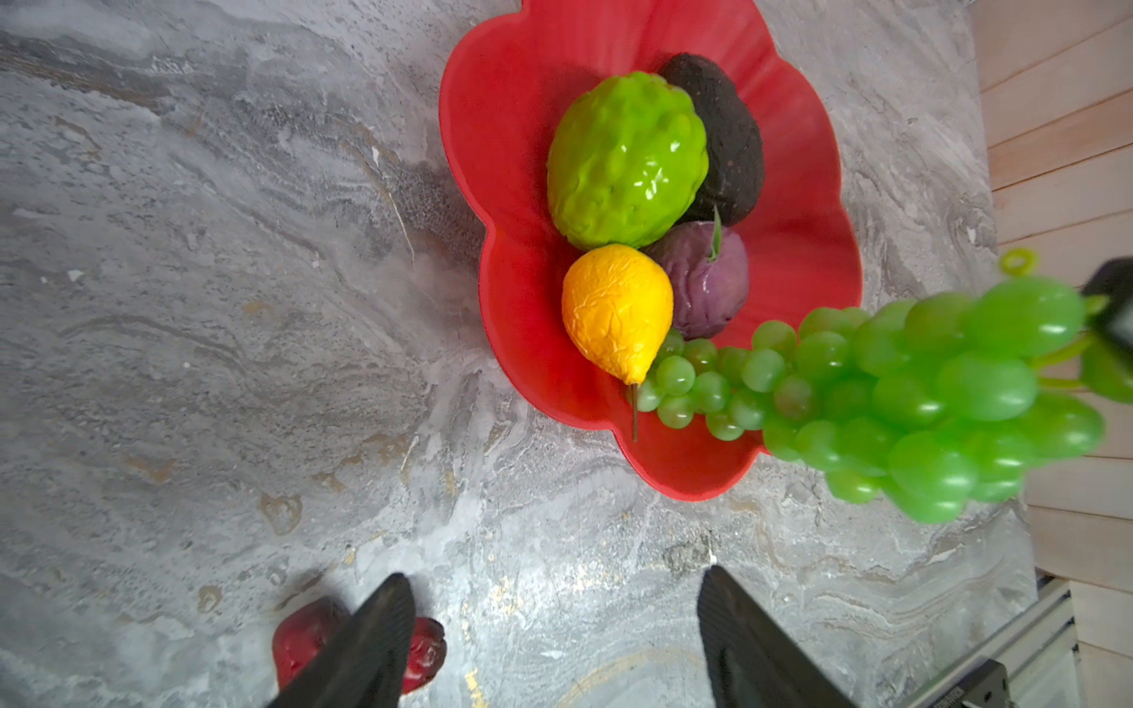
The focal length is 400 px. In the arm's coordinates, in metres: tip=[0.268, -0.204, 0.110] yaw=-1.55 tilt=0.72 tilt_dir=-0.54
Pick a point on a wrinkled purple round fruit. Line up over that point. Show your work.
Wrinkled purple round fruit: at (702, 261)
Where the gripper would land: (459, 511)
Offset right in the picture ≈ 0.098 m
Offset up in the picture ≈ 0.107 m
Picture right, in the arm's axes = (cos(yaw), sin(yaw)) = (cos(-1.55), sin(-1.55)) = (0.021, -1.000)
Picture up, in the arm's axes = (-sin(yaw), cos(yaw)) = (1.000, 0.021)
Move = offset right × picture right + offset up × picture up = 0.098 × (0.021, -1.000) + 0.107 × (1.000, 0.021) = (0.109, -0.096) m
New position = tip + move = (0.268, -0.204) + (0.109, -0.096) = (0.377, -0.300) m
Length of the move = √(0.109² + (-0.096)²) = 0.145 m
Lined up already (within 0.02 m)? 0.145 ≥ 0.02, so no
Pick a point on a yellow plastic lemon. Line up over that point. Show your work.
Yellow plastic lemon: at (615, 286)
Where the gripper would land: (459, 511)
Offset right in the picture ≈ 0.051 m
Offset up in the picture ≈ 0.090 m
Picture right, in the arm's axes = (cos(yaw), sin(yaw)) = (cos(-1.55), sin(-1.55)) = (0.021, -1.000)
Picture up, in the arm's axes = (-sin(yaw), cos(yaw)) = (1.000, 0.021)
Move = offset right × picture right + offset up × picture up = 0.051 × (0.021, -1.000) + 0.090 × (1.000, 0.021) = (0.091, -0.049) m
New position = tip + move = (0.268, -0.204) + (0.091, -0.049) = (0.359, -0.253) m
Length of the move = √(0.091² + (-0.049)²) = 0.103 m
Lined up already (within 0.02 m)? 0.103 ≥ 0.02, so no
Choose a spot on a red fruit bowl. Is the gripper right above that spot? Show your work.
Red fruit bowl: at (533, 57)
Where the gripper would land: (459, 511)
Offset right in the picture ≈ 0.018 m
Offset up in the picture ≈ 0.187 m
Picture right, in the arm's axes = (cos(yaw), sin(yaw)) = (cos(-1.55), sin(-1.55)) = (0.021, -1.000)
Picture up, in the arm's axes = (-sin(yaw), cos(yaw)) = (1.000, 0.021)
Move = offset right × picture right + offset up × picture up = 0.018 × (0.021, -1.000) + 0.187 × (1.000, 0.021) = (0.187, -0.014) m
New position = tip + move = (0.268, -0.204) + (0.187, -0.014) = (0.455, -0.218) m
Length of the move = √(0.187² + (-0.014)²) = 0.188 m
Lined up (within 0.02 m)? 0.188 ≥ 0.02, so no
